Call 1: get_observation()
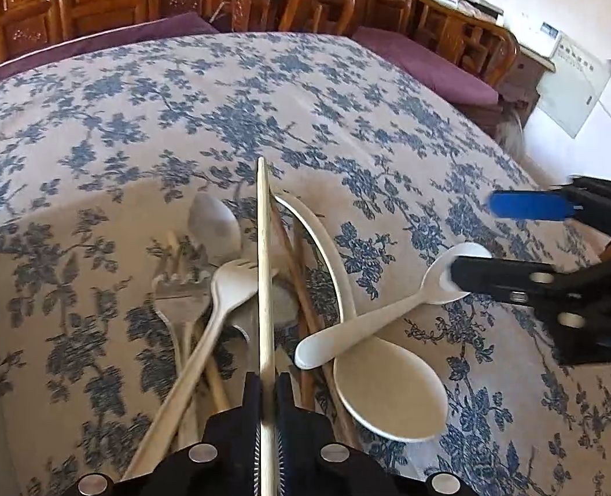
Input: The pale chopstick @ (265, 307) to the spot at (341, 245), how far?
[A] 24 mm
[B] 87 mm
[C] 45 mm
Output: B
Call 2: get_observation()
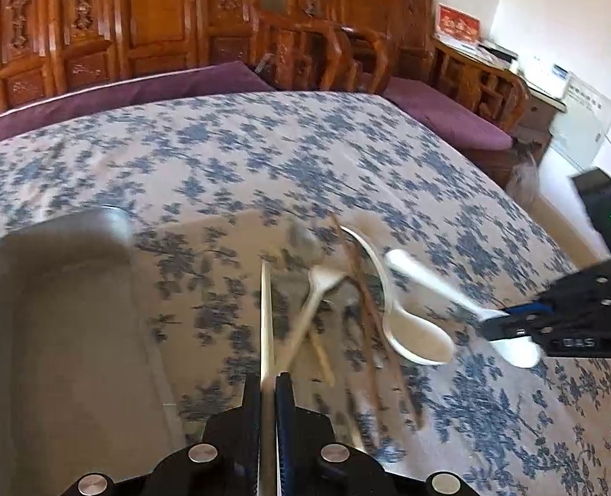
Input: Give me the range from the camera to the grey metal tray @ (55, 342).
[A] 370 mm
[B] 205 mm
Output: B
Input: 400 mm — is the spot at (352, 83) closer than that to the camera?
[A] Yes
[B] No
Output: B
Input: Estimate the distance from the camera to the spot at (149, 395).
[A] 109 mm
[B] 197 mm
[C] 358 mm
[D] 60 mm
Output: B
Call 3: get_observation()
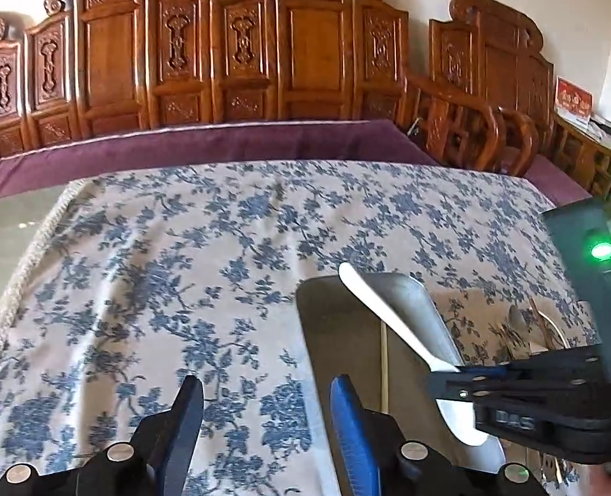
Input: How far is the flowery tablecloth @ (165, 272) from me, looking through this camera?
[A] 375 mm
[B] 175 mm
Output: A
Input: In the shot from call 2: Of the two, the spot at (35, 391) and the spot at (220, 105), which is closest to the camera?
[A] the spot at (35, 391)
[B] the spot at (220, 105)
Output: A
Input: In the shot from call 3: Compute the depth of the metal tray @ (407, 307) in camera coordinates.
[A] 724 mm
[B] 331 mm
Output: B
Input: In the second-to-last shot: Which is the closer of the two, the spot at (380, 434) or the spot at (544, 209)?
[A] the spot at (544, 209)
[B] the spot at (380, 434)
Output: B
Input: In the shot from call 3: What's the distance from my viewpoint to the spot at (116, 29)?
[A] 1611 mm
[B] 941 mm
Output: B
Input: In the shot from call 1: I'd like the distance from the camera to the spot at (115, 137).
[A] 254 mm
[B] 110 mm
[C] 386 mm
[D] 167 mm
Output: A
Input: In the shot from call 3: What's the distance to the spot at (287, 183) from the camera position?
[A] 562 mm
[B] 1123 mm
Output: A
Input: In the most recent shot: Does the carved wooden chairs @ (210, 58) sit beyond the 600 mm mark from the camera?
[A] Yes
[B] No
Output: A
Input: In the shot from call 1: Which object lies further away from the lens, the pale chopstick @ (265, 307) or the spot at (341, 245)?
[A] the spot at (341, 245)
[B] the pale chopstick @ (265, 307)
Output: A
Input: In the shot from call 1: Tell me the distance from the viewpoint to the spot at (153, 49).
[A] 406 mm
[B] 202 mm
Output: A
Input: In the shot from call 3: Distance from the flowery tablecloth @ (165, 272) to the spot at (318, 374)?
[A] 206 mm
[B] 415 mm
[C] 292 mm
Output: A
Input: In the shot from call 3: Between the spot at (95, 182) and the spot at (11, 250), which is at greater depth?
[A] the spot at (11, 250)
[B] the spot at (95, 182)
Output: B
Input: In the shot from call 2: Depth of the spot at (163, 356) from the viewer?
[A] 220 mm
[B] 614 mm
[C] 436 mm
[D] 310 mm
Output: A
